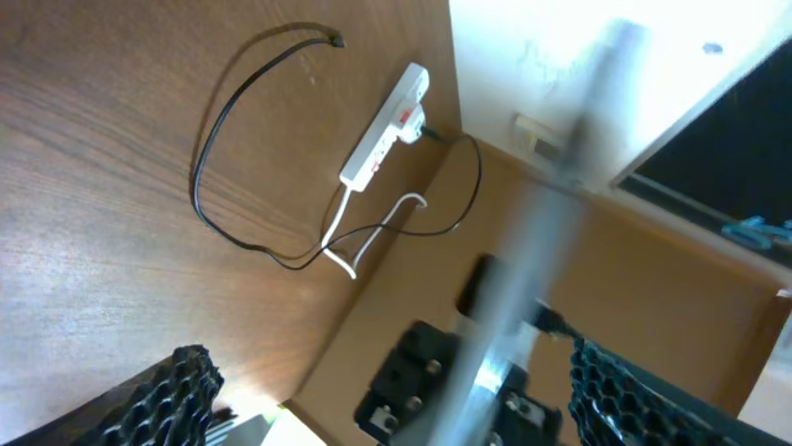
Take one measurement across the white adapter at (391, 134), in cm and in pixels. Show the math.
True span ≈ 20.8 cm
Endpoints: (356, 191), (428, 76)
Span in the image = √((428 - 356)² + (191 - 76)²) = 136 px
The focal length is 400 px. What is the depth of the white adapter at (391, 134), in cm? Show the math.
Distance = focal length × true span / span in the image = 400 × 20.8 / 136 = 61.2 cm
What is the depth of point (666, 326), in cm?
85.5
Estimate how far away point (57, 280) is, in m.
0.288
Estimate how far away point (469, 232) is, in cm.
100.1
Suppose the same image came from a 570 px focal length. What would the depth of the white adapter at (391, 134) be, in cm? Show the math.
Distance = focal length × true span / span in the image = 570 × 20.8 / 136 = 87.2 cm
